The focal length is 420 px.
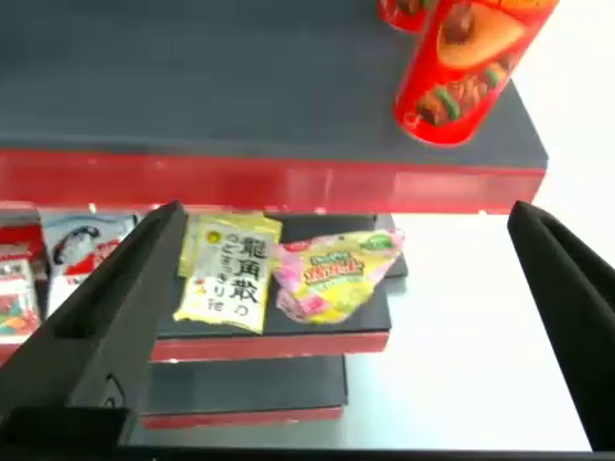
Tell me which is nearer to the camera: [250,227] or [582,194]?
[250,227]

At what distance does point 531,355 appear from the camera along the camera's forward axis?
4.324 ft

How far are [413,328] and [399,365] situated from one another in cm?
12.3

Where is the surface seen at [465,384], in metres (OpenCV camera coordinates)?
(0.468, 0.455, 1.239)

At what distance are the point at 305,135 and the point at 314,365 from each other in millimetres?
831

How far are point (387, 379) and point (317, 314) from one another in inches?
26.89

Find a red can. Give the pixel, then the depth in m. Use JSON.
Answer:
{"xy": [455, 64], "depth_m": 0.258}

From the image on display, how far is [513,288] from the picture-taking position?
1.419 m

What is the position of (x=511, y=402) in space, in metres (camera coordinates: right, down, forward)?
(0.604, 0.508, 1.237)

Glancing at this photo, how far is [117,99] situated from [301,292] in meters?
0.361

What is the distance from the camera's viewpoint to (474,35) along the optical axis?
9.45 inches

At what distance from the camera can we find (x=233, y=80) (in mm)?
318

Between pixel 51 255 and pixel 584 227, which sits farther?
pixel 584 227

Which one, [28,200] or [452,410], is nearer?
[28,200]

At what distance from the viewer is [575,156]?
175.2 cm

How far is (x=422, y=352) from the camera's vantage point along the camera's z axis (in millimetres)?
1258

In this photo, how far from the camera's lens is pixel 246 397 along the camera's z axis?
97.1cm

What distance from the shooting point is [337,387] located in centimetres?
101.3
